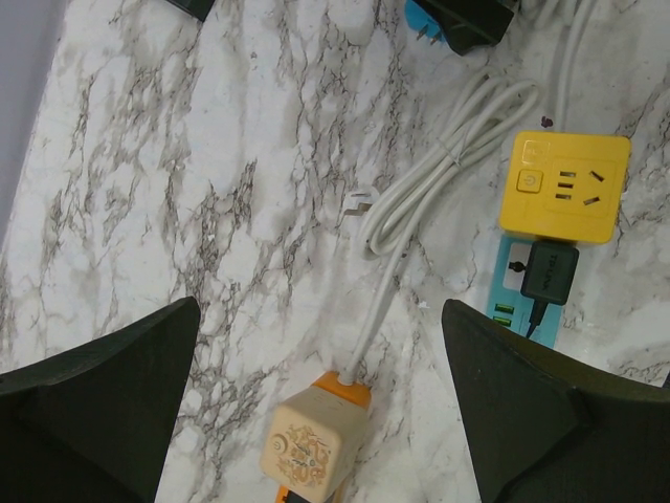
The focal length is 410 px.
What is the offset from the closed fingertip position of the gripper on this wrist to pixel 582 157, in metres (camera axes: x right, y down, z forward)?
(0.142, -0.074, 0.076)

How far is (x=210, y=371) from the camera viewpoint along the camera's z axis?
422mm

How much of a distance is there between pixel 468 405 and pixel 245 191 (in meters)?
0.333

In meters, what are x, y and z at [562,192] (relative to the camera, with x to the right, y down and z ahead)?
(0.126, -0.036, 0.229)

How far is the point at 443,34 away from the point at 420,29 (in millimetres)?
32

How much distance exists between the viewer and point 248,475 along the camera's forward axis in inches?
16.04

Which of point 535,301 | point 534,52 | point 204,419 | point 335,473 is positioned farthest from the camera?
point 204,419

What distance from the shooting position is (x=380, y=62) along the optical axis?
0.358 m

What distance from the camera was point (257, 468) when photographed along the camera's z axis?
40.4 centimetres

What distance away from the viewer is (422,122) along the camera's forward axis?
0.346 metres

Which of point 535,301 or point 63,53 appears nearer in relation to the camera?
point 535,301

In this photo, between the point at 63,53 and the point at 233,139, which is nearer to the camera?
the point at 233,139

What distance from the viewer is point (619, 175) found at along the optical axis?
218 mm

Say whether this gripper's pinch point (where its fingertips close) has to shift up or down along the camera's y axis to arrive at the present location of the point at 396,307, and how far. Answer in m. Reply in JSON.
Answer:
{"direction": "down", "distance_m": 0.025}

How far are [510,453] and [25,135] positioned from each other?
0.647 meters

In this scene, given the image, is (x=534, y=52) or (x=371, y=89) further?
(x=371, y=89)

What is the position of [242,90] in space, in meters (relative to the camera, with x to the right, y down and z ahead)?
(-0.096, -0.166, 0.408)

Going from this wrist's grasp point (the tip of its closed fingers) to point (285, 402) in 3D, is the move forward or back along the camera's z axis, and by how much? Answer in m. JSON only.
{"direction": "forward", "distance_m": 0.150}

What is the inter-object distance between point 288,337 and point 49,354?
339mm

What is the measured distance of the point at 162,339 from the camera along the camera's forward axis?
11.9 cm

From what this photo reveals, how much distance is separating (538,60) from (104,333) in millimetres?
518

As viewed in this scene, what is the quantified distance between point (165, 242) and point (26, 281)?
23.5cm

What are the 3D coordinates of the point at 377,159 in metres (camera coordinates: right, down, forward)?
(0.034, -0.085, 0.360)

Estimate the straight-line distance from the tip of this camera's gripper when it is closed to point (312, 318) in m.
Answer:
0.237

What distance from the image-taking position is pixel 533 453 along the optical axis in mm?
80

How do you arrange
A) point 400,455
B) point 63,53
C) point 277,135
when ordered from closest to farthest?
point 400,455 → point 277,135 → point 63,53

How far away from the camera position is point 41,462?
7.1 centimetres
